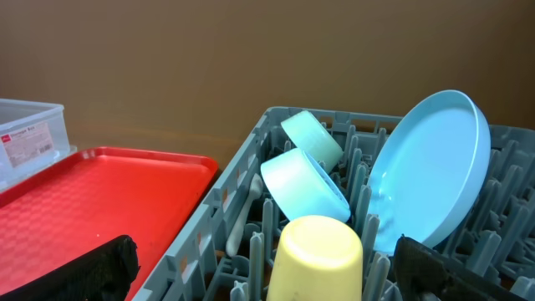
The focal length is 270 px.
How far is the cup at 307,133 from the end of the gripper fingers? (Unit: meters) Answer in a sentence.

Right now, the cup at 307,133 is 0.322 meters from the gripper tips.

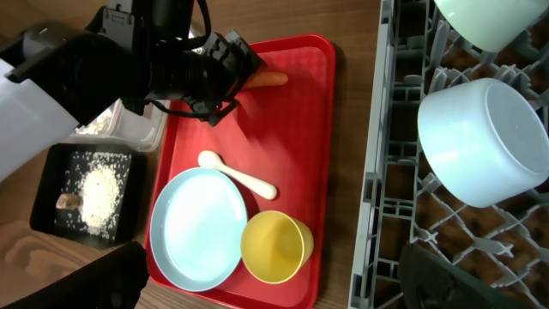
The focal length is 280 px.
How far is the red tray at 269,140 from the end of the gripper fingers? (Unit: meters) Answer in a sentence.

Right now, the red tray at 269,140 is 0.339 meters from the gripper tips.

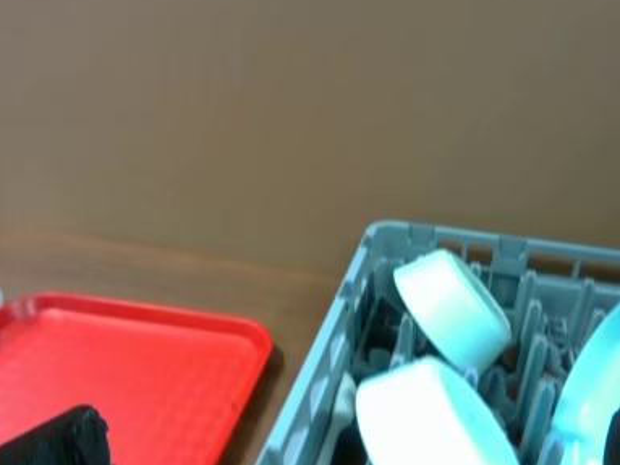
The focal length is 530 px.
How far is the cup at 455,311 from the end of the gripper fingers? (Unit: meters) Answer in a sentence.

Right now, the cup at 455,311 is 0.324 meters from the gripper tips.

